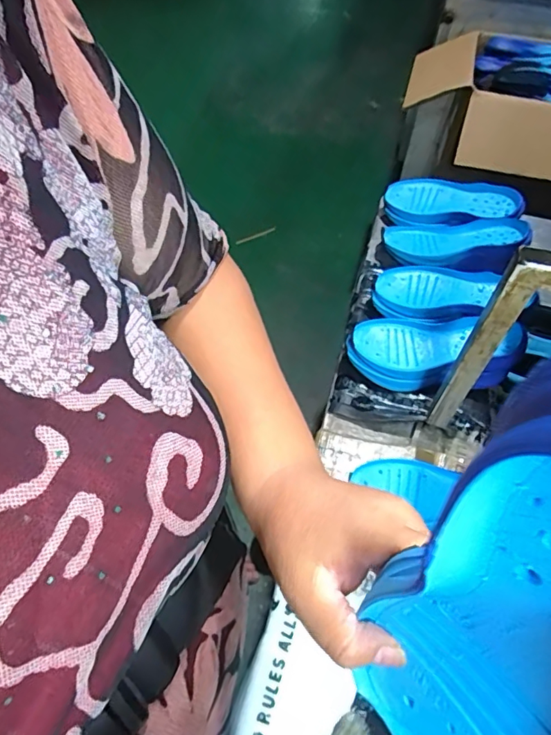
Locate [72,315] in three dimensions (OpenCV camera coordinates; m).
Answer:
(-0.073, -0.019, 0.178)

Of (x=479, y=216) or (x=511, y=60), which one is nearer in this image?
(x=479, y=216)

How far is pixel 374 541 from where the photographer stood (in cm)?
22.5

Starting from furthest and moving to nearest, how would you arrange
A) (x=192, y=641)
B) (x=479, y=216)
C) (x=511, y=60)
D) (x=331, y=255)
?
1. (x=331, y=255)
2. (x=511, y=60)
3. (x=479, y=216)
4. (x=192, y=641)

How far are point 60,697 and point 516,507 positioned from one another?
181 millimetres

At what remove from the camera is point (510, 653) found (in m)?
0.168

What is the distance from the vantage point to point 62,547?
182mm

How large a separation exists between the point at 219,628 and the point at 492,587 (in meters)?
0.236

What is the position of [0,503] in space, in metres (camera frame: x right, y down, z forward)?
(-0.092, 0.046, 0.166)

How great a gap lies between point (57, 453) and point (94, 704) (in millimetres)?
113

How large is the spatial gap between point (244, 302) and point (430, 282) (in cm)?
51.6

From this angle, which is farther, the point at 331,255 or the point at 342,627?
the point at 331,255

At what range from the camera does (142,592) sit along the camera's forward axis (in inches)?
8.31

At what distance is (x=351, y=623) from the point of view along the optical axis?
22.3 centimetres

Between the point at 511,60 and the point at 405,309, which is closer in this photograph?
the point at 405,309

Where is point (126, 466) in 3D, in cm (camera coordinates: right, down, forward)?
(-6.0, 4.0, 19.9)

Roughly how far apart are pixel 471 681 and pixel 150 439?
160 mm

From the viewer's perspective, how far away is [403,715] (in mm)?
237

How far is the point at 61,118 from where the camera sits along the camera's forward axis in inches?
7.73

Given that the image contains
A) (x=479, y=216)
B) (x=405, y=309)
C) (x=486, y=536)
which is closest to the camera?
(x=486, y=536)

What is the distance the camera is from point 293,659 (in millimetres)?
532

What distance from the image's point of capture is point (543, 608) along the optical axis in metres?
0.140

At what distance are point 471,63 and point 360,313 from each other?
0.912 m
